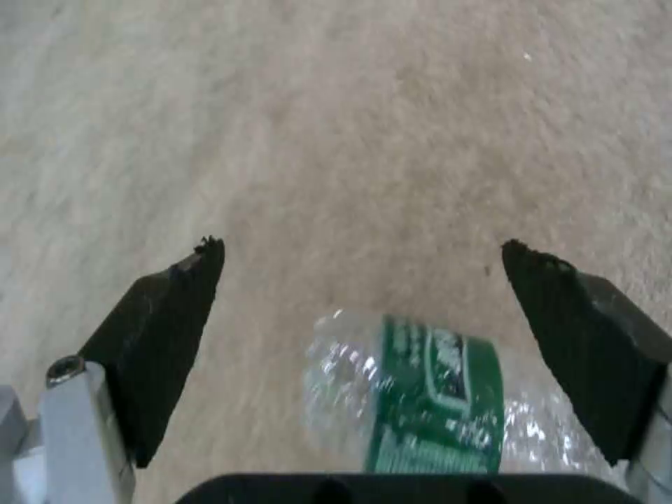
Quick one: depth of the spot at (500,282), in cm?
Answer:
20.0cm
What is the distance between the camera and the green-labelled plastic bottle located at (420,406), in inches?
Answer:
5.5in
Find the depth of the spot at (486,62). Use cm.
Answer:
21.7cm
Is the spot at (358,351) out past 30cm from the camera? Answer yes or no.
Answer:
No
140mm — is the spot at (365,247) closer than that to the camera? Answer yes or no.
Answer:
No
